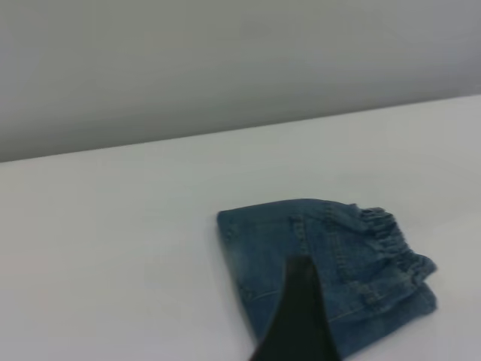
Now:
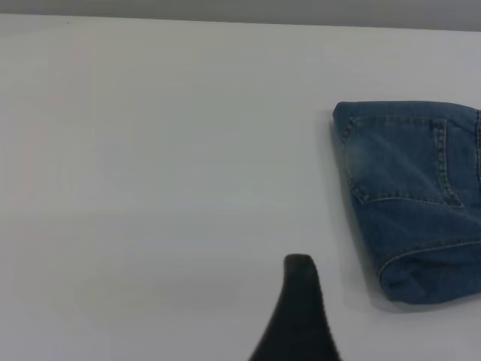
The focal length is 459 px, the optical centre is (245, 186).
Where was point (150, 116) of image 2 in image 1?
[55, 259]
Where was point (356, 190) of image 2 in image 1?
[242, 290]
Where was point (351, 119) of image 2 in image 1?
[230, 226]
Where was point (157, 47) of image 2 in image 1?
[51, 188]
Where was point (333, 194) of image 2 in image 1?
[225, 295]
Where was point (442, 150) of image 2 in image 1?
[302, 239]
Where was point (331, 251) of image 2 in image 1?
[230, 349]
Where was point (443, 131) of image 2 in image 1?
[301, 224]
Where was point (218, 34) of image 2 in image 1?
[106, 164]
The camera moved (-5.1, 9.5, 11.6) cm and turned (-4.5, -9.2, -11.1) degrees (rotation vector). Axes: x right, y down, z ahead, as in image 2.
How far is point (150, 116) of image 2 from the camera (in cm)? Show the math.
Match in image 1: (55, 259)
Lens distortion: small
Without the rotation = (55, 259) rotated by (4.5, 9.2, 11.1) degrees = (131, 191)
Shift in y = 191 - 116 = 75 px
Pixels from centre = 191 - 186 = 5 px
Depth = (focal length * move down - pixels from centre * move ahead) / shift = (459 * 9.5 - 5 * 11.6) / 75 = (4360.5 - 58) / 75 = 4302.5 / 75 = 57.4 cm
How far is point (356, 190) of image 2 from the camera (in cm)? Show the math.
Match in image 1: (242, 290)
Lens distortion: small
Without the rotation = (242, 290) rotated by (4.5, 9.2, 11.1) degrees = (299, 258)
Shift in y = 258 - 190 = 68 px
Pixels from centre = 258 - 186 = 72 px
Depth = (focal length * move down - pixels from centre * move ahead) / shift = (459 * 9.5 - 72 * 11.6) / 68 = (4360.5 - 835.2) / 68 = 3525.3 / 68 = 51.8 cm
